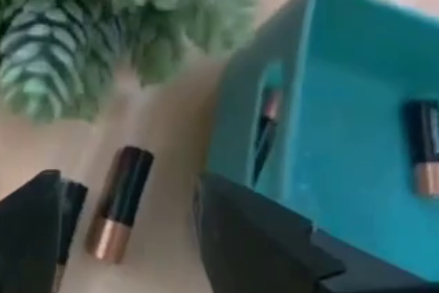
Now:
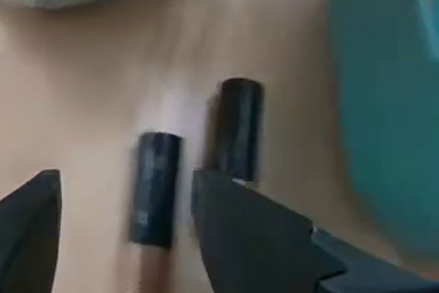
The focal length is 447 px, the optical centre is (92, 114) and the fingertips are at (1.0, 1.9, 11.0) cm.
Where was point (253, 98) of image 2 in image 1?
[143, 163]
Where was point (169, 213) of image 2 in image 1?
[68, 244]
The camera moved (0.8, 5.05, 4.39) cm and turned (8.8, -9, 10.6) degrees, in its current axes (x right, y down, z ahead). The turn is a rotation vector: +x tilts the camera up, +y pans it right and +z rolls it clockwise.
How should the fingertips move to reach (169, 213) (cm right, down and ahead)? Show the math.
Match in image 1: (68, 244)
Lens distortion: small
Corrected for the turn = (68, 244) rotated by (-8.8, 9, -10.6) degrees = (172, 319)
Parallax in y = 319 - 213 = 106 px
Pixels from centre = 319 - 114 = 205 px
Depth = (focal length × move down - pixels from centre × move ahead) / parallax = (447 × 5.05 - 205 × 4.39) / 106 = (2257.35 - 899.95) / 106 = 1357.4 / 106 = 12.8 cm
Right of the camera = (x - centre x) × depth / focal length = (169 - 92) × 12.8 / 447 = 2.2 cm
Down from the camera = (y - centre y) × depth / focal length = (213 - 114) × 12.8 / 447 = 2.8 cm
Offset = (right, down, depth) - fingertips = (2.2, 2.8, 12.8) - (1.0, 1.9, 11.0) = (1.2, 0.9, 1.8) cm
If I closed now, would that point be between the fingertips? maybe
